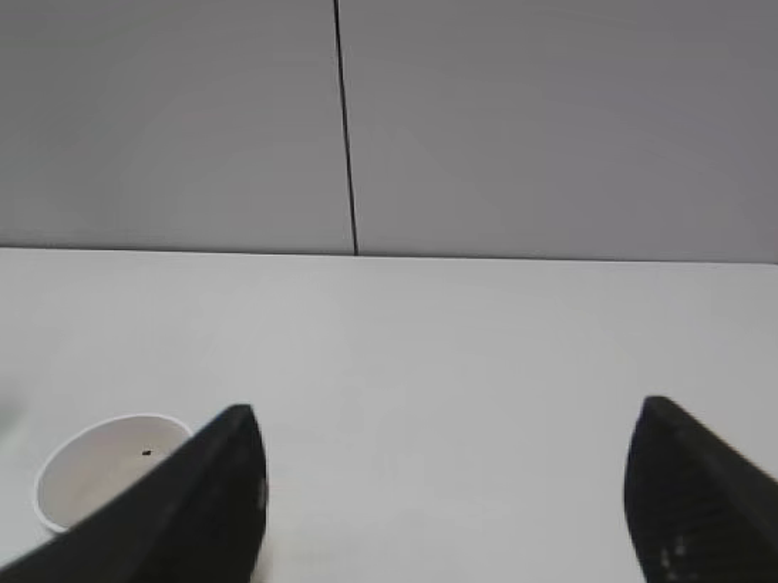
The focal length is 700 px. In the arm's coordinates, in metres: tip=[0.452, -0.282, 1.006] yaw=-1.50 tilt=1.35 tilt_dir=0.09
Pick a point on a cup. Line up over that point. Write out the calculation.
Cup: at (100, 461)
Where the gripper would land: below the picture
Offset right in the picture ≈ -0.179 m
Offset up in the picture ≈ 0.152 m
Picture right, in the arm's axes = (cos(yaw), sin(yaw)) = (cos(-1.50), sin(-1.50)) = (0.071, -0.997)
Picture up, in the arm's axes = (-sin(yaw), cos(yaw)) = (0.997, 0.071)
Move = offset right × picture right + offset up × picture up = -0.179 × (0.071, -0.997) + 0.152 × (0.997, 0.071) = (0.139, 0.189) m
New position = tip + move = (0.452, -0.282) + (0.139, 0.189) = (0.591, -0.093) m
Length of the move = √(0.139² + 0.189²) = 0.235 m
Lined up before moving (within 0.02 m)? 0.235 ≥ 0.02, so no
